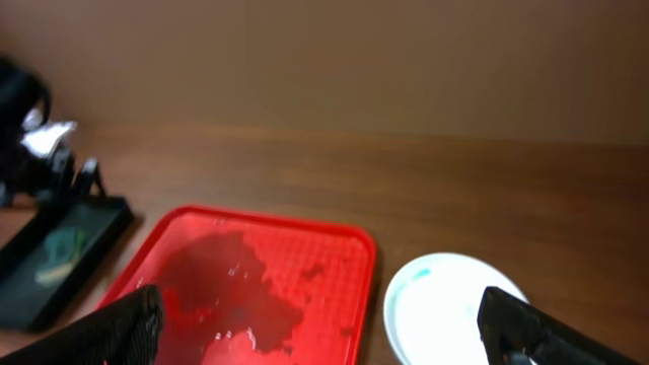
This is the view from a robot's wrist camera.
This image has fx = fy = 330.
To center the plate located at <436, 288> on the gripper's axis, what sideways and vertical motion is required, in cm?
right 16.1 cm, then down 26.0 cm
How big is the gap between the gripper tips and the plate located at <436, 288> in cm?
around 42.0 cm
